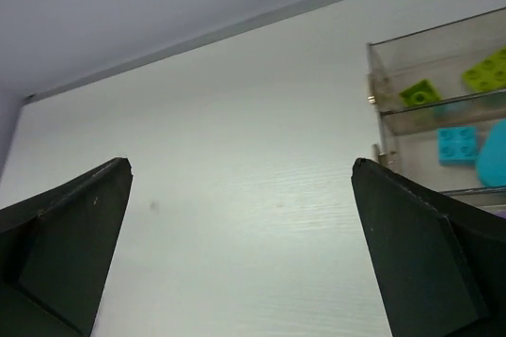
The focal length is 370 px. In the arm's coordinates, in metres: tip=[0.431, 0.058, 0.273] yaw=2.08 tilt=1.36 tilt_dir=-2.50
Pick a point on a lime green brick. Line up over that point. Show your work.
Lime green brick: pixel (423, 92)
Spot straight below the gripper: (388, 244)
Offset right in the picture ~ 0.063 m
Offset up in the picture ~ 0.137 m
Picture right, in the arm's axes = (cos(yaw), sin(yaw)) = (cos(2.08), sin(2.08)) = (-0.487, 0.873)
Picture up, in the arm's axes = (-sin(yaw), cos(yaw)) = (-0.873, -0.487)
Move = offset right * picture right + offset up * picture up = 0.063 * (-0.487, 0.873) + 0.137 * (-0.873, -0.487) = (-0.150, -0.012) m
Goal = tip + move = (0.431, 0.058) + (-0.150, -0.012) = (0.281, 0.046) m
Distance to move = sqrt((-0.150)**2 + (-0.012)**2) = 0.150 m
Already lined up (within 0.02 m)? 0.150 >= 0.02, so no
